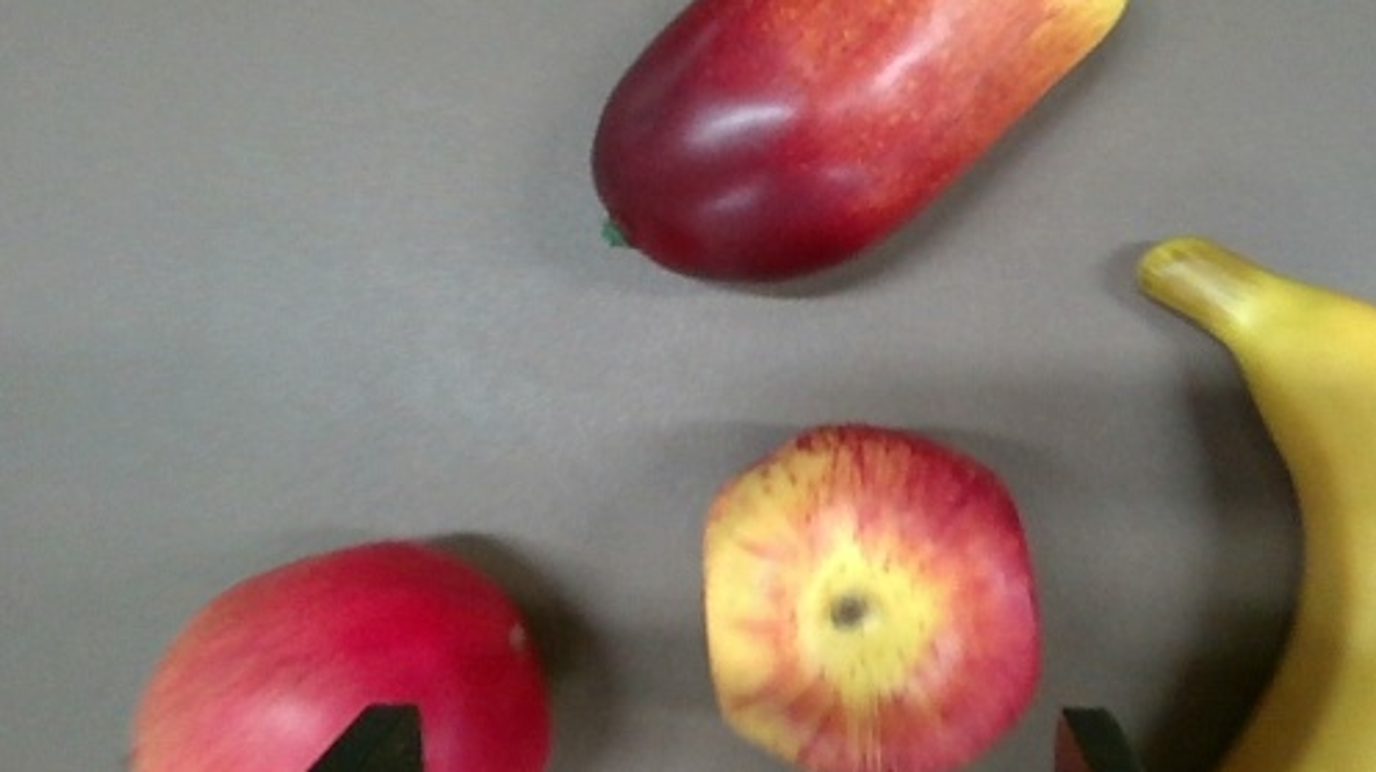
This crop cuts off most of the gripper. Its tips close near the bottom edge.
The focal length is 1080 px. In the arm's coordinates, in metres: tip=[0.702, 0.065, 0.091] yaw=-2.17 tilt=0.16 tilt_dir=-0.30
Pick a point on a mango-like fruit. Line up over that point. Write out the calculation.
Mango-like fruit: pixel (881, 40)
Spot straight below the gripper: (758, 715)
Error right in the image: about 0.026 m
Error up in the image: about 0.125 m
Image right, in the arm's axes = (cos(yaw), sin(yaw)) = (cos(-2.17), sin(-2.17)) = (-0.564, -0.826)
Image up, in the arm's axes = (-sin(yaw), cos(yaw)) = (0.826, -0.564)
Move = error right * image right + error up * image up = 0.026 * (-0.564, -0.826) + 0.125 * (0.826, -0.564) = (0.089, -0.092) m
Target = tip + move = (0.702, 0.065) + (0.089, -0.092) = (0.791, -0.027) m
Length of the move = sqrt(0.089^2 + (-0.092)^2) = 0.128 m
Lined up already (within 0.02 m)? 0.128 >= 0.02, so no
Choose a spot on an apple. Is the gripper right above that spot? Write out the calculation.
Apple: pixel (873, 648)
Spot straight below the gripper: (758, 715)
Error right in the image: about 0.021 m
Error up in the image: about 0.012 m
Image right, in the arm's axes = (cos(yaw), sin(yaw)) = (cos(-2.17), sin(-2.17)) = (-0.564, -0.826)
Image up, in the arm's axes = (-sin(yaw), cos(yaw)) = (0.826, -0.564)
Move = error right * image right + error up * image up = 0.021 * (-0.564, -0.826) + 0.012 * (0.826, -0.564) = (-0.002, -0.024) m
Target = tip + move = (0.702, 0.065) + (-0.002, -0.024) = (0.700, 0.041) m
Length of the move = sqrt((-0.002)^2 + (-0.024)^2) = 0.024 m
Lined up (within 0.02 m)? 0.024 >= 0.02, so no
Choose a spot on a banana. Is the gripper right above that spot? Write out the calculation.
Banana: pixel (1346, 767)
Spot straight below the gripper: (758, 715)
Error right in the image: about 0.115 m
Error up in the image: about -0.018 m
Image right, in the arm's axes = (cos(yaw), sin(yaw)) = (cos(-2.17), sin(-2.17)) = (-0.564, -0.826)
Image up, in the arm's axes = (-sin(yaw), cos(yaw)) = (0.826, -0.564)
Move = error right * image right + error up * image up = 0.115 * (-0.564, -0.826) + (-0.018) * (0.826, -0.564) = (-0.080, -0.085) m
Target = tip + move = (0.702, 0.065) + (-0.080, -0.085) = (0.622, -0.020) m
Length of the move = sqrt((-0.080)^2 + (-0.085)^2) = 0.117 m
Lined up (within 0.02 m)? 0.117 >= 0.02, so no
